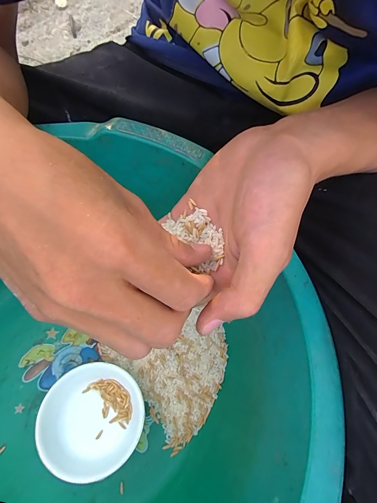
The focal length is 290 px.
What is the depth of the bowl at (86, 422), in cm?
25.1
